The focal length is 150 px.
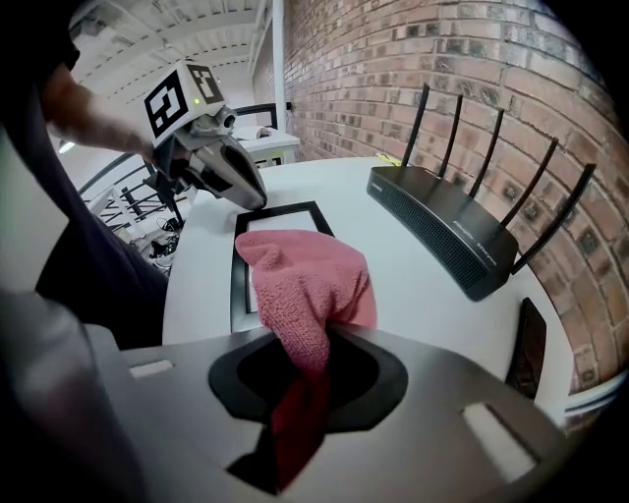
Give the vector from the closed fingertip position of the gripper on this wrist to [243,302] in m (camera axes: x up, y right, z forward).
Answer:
(0.004, -0.054, 0.014)

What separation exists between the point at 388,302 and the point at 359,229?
0.099 metres

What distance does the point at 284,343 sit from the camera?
0.073 meters

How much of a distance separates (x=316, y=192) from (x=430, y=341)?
258 mm

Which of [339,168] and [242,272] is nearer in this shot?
[242,272]

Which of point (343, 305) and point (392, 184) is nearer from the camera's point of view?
point (343, 305)

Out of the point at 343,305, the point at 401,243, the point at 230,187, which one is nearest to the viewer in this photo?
the point at 343,305

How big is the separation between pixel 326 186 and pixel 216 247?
0.701ft

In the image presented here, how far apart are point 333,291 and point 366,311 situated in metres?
0.044

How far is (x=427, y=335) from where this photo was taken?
0.336 feet

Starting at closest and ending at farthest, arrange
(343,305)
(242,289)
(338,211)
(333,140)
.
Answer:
(343,305), (242,289), (338,211), (333,140)

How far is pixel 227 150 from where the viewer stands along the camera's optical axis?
0.536 feet

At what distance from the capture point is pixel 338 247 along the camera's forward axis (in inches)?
5.49

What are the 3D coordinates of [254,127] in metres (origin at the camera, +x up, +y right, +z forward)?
(0.660, -0.321, 0.658)

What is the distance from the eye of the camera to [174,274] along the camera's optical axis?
141mm

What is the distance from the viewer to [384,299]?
5.04 inches

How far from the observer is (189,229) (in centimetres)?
19.4

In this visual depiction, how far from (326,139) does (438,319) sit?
1.035 m

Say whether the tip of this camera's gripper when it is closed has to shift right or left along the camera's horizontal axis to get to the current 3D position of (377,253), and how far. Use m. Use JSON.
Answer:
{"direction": "right", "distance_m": 0.083}

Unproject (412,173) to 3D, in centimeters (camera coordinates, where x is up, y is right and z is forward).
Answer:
(13.7, 18.5, 23.0)

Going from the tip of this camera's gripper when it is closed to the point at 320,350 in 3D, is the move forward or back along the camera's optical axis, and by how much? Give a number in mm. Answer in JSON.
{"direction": "back", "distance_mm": 32}

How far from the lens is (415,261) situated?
156 mm

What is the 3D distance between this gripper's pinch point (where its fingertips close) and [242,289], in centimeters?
6.3

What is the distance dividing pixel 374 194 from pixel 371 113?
509 millimetres

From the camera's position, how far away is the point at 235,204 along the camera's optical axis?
0.231m

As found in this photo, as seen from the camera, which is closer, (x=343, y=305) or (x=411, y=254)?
(x=343, y=305)

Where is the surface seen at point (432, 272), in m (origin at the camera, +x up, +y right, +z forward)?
(-0.030, 0.141, 0.145)
